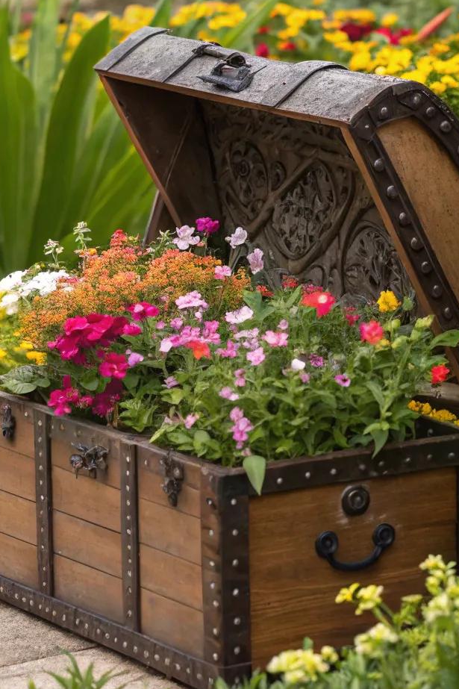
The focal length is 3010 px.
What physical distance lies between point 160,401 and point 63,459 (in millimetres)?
282

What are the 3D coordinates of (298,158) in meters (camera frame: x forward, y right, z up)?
(7.72, 0.18, 0.48)

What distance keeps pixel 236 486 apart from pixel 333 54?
5873mm

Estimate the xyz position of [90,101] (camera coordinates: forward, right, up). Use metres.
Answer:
(10.23, -0.47, 0.83)

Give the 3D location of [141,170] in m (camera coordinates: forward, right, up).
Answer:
(10.01, -0.29, 0.58)

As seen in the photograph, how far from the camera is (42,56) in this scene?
10.5 metres

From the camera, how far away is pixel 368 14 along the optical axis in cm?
1185

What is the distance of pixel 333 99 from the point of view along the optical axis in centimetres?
638

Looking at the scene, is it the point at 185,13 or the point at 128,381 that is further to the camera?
the point at 185,13

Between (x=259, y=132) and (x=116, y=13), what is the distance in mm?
10688

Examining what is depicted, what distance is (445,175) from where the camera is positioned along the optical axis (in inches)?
258

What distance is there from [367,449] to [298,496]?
0.68 feet

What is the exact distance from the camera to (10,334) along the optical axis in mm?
8695

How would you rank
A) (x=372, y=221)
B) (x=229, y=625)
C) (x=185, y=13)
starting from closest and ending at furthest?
(x=229, y=625)
(x=372, y=221)
(x=185, y=13)

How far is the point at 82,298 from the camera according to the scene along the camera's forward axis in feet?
21.8

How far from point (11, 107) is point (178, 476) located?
4.08 metres

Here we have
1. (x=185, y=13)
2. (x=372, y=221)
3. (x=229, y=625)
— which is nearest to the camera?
(x=229, y=625)

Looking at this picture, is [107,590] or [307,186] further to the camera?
[307,186]

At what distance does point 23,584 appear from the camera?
7.05m

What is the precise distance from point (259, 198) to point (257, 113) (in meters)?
0.37

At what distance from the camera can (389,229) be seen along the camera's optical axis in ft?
21.1

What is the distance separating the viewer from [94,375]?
21.5ft
